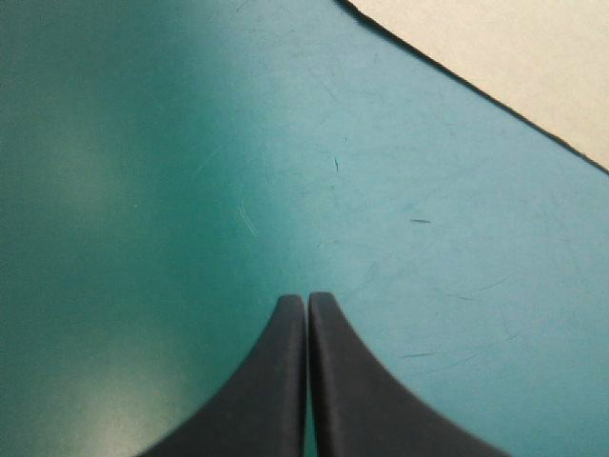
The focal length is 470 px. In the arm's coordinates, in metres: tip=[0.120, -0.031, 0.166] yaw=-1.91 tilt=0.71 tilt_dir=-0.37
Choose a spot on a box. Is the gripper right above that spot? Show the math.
Box: pixel (515, 56)
Going straight down, the gripper lands at: (300, 348)
Offset right in the image ≈ 0.122 m
Offset up in the image ≈ 0.151 m
Image right, in the arm's axes = (cos(yaw), sin(yaw)) = (cos(-1.91), sin(-1.91)) = (-0.333, -0.943)
Image up, in the arm's axes = (-sin(yaw), cos(yaw)) = (0.943, -0.333)
Move = offset right × image right + offset up × image up = 0.122 × (-0.333, -0.943) + 0.151 × (0.943, -0.333) = (0.102, -0.165) m
New position = tip + move = (0.120, -0.031) + (0.102, -0.165) = (0.222, -0.196) m
Length of the move = √(0.102² + (-0.165)²) = 0.194 m
Lined up (within 0.02 m)? 0.194 ≥ 0.02, so no
